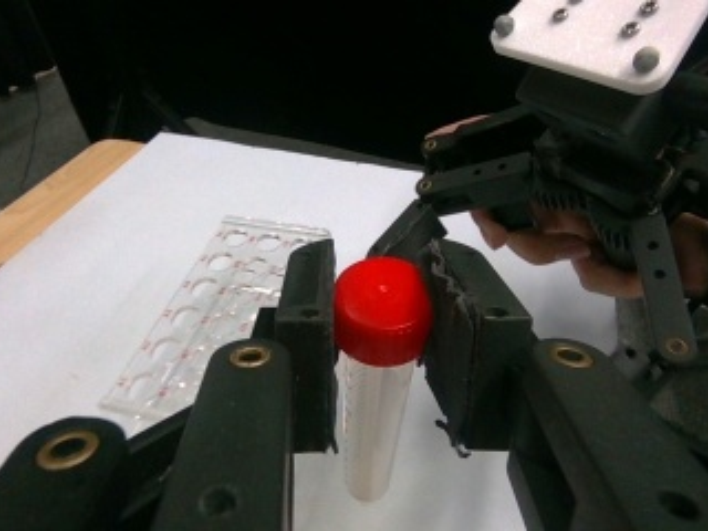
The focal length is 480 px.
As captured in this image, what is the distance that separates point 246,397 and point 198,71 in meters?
1.360

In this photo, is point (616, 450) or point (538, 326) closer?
point (616, 450)

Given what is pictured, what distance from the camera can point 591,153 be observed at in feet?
0.587

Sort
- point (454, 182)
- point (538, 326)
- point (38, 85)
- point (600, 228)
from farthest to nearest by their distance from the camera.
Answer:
1. point (38, 85)
2. point (538, 326)
3. point (454, 182)
4. point (600, 228)

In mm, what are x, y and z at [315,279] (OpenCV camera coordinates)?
(-7, 3, 90)

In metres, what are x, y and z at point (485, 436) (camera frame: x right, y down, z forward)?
(0.022, 0.029, 0.083)

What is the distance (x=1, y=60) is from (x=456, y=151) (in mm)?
2503

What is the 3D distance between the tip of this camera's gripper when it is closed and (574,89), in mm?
104

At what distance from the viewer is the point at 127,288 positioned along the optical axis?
1.274ft

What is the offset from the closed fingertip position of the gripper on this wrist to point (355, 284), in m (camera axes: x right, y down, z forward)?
(-0.005, -0.004, -0.016)

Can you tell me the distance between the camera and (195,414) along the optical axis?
2.34 inches

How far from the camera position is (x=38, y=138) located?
1791mm

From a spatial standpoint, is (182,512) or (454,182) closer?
(182,512)

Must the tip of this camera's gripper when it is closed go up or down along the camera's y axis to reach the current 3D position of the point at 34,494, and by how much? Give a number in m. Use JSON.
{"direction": "down", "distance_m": 0.017}

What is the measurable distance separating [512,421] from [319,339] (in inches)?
1.35

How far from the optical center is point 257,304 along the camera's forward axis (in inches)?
11.13

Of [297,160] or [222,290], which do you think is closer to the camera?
[222,290]

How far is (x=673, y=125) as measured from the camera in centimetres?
15.7

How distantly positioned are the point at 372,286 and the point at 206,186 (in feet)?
1.417

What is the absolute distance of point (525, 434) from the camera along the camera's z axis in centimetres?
7.5

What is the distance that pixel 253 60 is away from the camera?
1.116 metres

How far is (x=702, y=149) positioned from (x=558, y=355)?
0.452 feet

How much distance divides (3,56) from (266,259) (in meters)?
2.401

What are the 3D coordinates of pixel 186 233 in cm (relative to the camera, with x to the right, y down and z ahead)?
(-15.5, -3.0, 43.8)

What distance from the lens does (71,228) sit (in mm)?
447

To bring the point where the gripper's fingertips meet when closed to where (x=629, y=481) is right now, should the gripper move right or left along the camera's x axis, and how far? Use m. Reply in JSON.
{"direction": "right", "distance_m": 0.024}

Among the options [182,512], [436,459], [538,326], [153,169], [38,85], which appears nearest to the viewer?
[182,512]
